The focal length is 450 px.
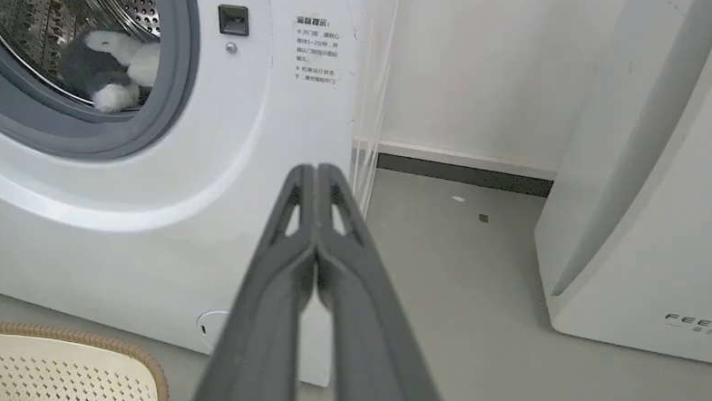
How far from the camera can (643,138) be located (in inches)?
20.67

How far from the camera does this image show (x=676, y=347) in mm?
690

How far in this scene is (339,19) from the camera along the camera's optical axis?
286 mm

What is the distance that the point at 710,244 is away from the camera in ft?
1.79

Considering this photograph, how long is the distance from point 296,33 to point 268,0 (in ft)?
0.12

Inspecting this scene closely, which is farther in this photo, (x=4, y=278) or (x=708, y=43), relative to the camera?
(x=4, y=278)

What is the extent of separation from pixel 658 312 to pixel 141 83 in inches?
28.91

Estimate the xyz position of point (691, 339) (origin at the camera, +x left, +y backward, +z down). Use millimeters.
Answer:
(-457, -671, 189)

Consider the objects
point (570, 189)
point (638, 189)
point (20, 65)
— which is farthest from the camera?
point (570, 189)

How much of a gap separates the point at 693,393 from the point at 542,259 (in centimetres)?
25.5

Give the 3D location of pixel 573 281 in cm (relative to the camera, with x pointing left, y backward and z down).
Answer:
(-29.9, -66.6, 11.0)

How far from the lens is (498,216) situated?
92.5 centimetres

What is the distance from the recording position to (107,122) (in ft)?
1.57

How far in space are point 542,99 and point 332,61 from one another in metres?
0.64

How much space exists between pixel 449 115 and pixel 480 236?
0.24m

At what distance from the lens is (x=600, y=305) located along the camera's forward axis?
2.162 ft

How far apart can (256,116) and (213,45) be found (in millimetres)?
67

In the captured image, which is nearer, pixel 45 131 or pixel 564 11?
pixel 45 131

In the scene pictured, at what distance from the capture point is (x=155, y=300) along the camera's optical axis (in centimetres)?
54.8

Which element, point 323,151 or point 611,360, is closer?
point 323,151

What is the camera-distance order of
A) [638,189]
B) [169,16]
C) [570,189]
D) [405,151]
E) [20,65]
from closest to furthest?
[169,16] < [20,65] < [638,189] < [570,189] < [405,151]

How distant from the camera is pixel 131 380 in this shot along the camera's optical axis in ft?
1.60

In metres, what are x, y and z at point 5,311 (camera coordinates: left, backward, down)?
(0.533, -0.641, 0.173)
